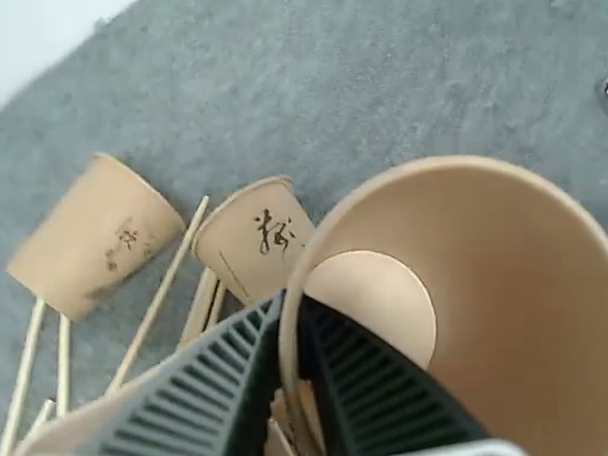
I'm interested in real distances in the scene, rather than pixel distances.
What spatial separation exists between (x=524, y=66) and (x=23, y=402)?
43.7 centimetres

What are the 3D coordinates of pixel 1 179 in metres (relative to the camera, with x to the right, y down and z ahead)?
(-0.238, -0.038, 0.439)

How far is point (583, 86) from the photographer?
421mm

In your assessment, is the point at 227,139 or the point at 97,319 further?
the point at 227,139

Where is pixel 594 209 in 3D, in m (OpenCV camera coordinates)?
(0.202, -0.013, 0.367)

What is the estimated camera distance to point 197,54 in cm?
50.0

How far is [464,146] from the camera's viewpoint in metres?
0.405

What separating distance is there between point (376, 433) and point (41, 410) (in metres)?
0.305

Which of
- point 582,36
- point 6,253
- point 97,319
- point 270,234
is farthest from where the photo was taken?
point 582,36

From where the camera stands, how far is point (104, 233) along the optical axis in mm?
336

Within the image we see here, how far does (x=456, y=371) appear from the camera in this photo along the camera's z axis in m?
0.179

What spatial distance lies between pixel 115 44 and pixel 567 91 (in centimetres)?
40.4

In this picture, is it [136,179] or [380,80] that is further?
[380,80]

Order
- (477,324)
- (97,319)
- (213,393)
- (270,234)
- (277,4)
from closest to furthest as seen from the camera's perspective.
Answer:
(213,393) → (477,324) → (270,234) → (97,319) → (277,4)

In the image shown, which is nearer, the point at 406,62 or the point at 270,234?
the point at 270,234

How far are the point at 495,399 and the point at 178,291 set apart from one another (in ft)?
0.795

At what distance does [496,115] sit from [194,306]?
268mm

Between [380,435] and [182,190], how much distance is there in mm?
360

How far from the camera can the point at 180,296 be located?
35.8 centimetres

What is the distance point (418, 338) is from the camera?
193 millimetres

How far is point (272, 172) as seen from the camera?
0.423 metres

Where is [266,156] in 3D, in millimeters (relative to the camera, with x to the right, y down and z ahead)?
(-30, -57, 432)

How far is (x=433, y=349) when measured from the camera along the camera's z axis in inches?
7.59
